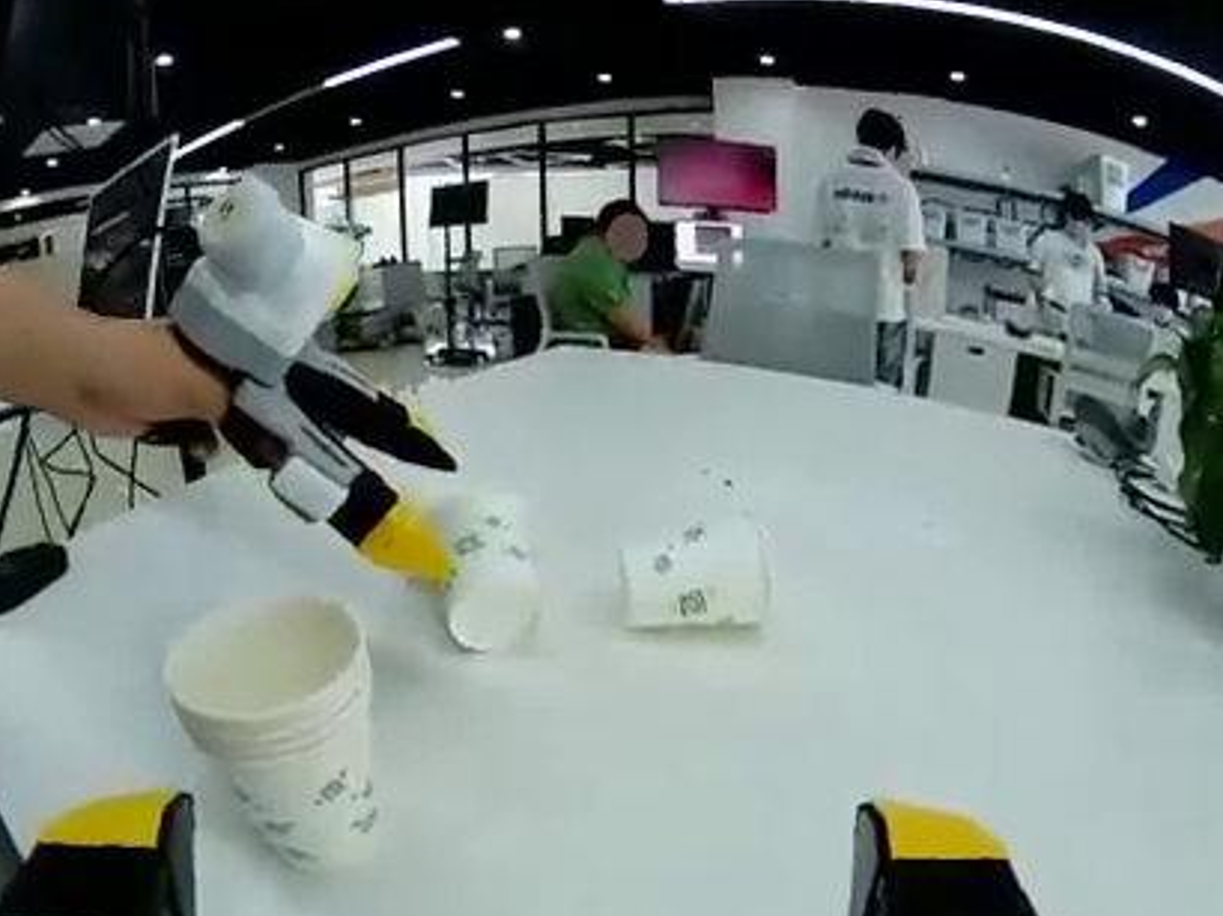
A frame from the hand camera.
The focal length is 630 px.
(1) Is the 3 in opening of the gripper too small for the white paper cup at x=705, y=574?
Solution: no
(2) When the white paper cup is the comparison point, does the red monitor sit farther from the camera or closer to it?
Solution: farther
(3) With the red monitor as the fixed target, is the white paper cup moved down or up in the image?
Solution: up
